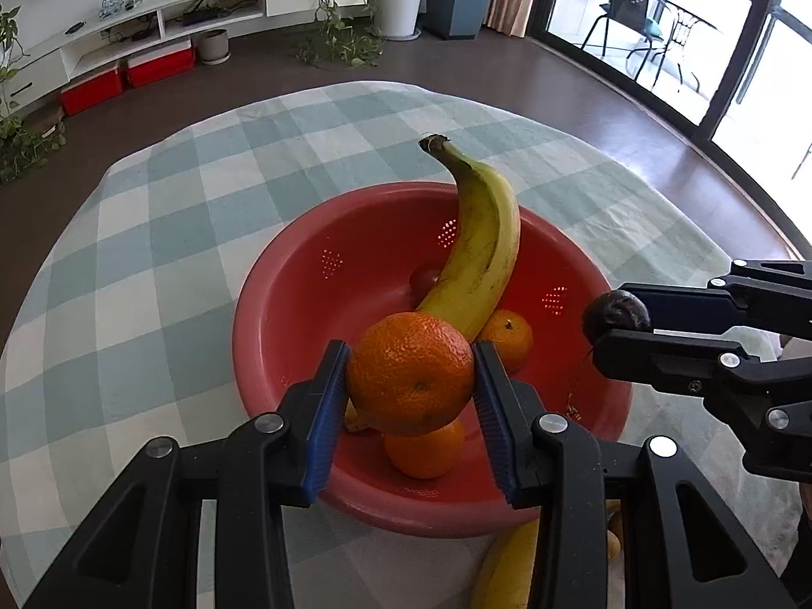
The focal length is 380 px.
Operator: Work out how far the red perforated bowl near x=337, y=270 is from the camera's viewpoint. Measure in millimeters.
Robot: Looks like 219 millimeters.
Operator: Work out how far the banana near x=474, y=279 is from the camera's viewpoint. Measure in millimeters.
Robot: Looks like 190 millimeters.
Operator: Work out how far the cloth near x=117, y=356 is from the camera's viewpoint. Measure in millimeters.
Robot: Looks like 180 millimeters.
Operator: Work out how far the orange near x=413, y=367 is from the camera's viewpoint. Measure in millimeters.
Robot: Looks like 99 millimeters.
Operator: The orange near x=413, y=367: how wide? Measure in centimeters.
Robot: Somewhere near 3.6 centimeters.
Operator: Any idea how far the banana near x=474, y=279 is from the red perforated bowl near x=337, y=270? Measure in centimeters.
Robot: 8.0 centimeters or so.
